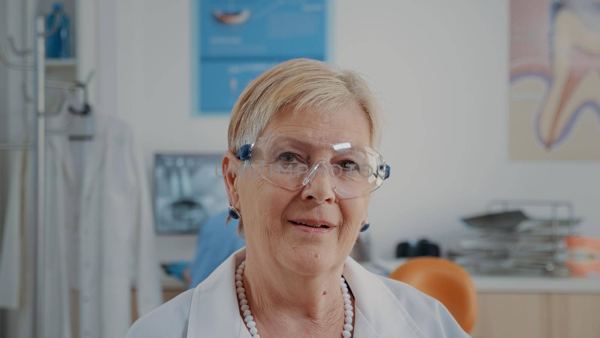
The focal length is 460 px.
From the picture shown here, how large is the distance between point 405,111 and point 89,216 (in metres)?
1.99

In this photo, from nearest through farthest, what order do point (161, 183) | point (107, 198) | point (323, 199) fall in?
point (323, 199) → point (107, 198) → point (161, 183)

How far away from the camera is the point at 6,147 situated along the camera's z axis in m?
1.88

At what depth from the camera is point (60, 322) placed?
87.1 inches

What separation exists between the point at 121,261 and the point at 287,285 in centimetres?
162

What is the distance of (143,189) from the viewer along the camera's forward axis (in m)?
2.45

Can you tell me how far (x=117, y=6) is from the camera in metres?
2.78

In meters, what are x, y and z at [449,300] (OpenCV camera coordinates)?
(0.47, 0.41, 1.47)

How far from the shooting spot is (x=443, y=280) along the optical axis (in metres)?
1.48

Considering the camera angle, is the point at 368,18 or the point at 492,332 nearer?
the point at 492,332

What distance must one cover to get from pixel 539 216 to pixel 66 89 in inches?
112

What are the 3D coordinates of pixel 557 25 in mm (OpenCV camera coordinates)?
(1660, -923, 2996)

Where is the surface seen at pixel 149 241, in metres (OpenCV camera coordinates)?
(-0.80, 0.39, 2.47)

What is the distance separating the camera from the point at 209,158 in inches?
118

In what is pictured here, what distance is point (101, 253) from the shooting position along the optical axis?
7.55ft

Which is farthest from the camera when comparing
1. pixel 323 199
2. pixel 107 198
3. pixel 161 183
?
pixel 161 183

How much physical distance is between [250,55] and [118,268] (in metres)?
1.56

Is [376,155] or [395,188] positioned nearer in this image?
[376,155]

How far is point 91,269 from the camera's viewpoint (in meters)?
2.29

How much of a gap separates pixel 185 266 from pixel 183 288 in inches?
5.0

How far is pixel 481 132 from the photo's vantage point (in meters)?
3.03

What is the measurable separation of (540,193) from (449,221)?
24.1 inches

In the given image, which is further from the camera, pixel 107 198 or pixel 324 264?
pixel 107 198
